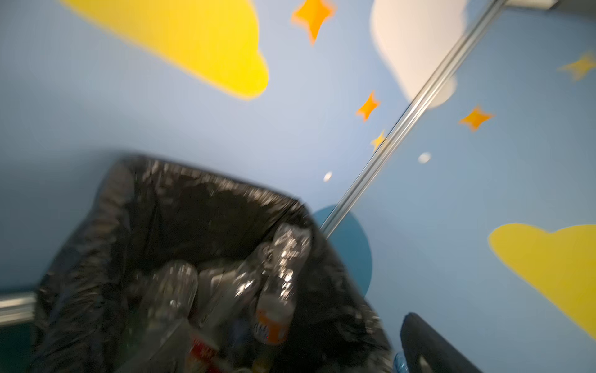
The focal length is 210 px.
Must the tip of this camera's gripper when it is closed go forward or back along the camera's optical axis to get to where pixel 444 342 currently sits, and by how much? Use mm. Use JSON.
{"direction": "back", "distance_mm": 22}

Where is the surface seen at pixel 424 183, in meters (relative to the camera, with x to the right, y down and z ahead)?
(0.371, -0.032, 0.596)

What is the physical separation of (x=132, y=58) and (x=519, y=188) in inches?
29.15

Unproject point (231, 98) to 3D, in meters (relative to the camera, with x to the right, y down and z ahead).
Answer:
(-0.098, -0.140, 0.319)

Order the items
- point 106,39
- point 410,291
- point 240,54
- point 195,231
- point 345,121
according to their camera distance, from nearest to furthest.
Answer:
point 106,39 < point 240,54 < point 195,231 < point 345,121 < point 410,291

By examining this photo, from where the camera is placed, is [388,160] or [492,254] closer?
[492,254]

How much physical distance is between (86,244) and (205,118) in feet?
0.71

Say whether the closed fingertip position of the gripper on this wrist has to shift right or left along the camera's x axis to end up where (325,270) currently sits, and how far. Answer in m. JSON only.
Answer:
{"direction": "right", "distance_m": 0.049}

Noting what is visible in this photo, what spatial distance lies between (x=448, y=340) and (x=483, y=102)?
0.57 m

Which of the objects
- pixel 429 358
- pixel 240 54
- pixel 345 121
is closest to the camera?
pixel 429 358

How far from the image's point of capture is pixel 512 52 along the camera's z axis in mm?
485

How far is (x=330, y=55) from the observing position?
1.182 feet

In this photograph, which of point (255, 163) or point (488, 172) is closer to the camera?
point (255, 163)

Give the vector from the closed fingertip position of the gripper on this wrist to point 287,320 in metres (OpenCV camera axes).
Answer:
(-0.011, 0.136, 0.241)

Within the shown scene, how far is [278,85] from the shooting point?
0.35 metres

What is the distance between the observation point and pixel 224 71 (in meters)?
0.29

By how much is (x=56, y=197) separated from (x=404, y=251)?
0.75 m

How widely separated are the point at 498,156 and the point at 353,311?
1.688 feet

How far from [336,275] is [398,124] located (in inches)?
19.40

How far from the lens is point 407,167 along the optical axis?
62.7 cm

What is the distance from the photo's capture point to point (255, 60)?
0.30 meters

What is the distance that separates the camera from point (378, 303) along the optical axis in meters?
0.67

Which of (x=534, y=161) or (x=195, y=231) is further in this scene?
(x=534, y=161)

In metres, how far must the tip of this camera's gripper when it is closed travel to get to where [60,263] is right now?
0.18

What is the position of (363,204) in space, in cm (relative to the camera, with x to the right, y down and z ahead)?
(23.5, 3.0, 71.7)

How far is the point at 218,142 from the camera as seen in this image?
0.36 m

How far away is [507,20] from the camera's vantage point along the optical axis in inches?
19.41
